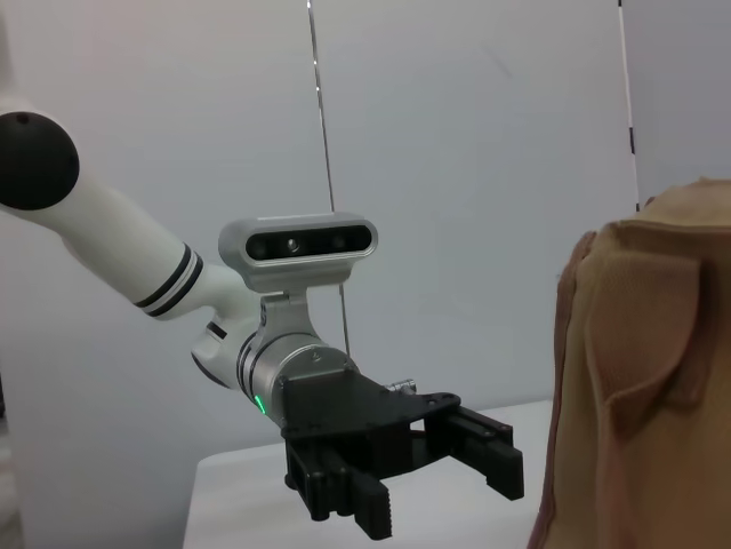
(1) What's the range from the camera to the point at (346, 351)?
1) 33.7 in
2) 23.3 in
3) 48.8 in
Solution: 1) 33.7 in
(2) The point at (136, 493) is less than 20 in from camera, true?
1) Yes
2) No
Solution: 2) No
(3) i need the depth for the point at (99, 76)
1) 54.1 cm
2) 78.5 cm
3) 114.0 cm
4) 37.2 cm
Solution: 2) 78.5 cm
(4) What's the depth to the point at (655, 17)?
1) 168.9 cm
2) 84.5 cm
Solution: 2) 84.5 cm
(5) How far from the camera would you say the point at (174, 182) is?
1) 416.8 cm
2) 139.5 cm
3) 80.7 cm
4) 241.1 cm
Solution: 3) 80.7 cm
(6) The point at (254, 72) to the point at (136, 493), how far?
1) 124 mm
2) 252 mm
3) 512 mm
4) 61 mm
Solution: 3) 512 mm
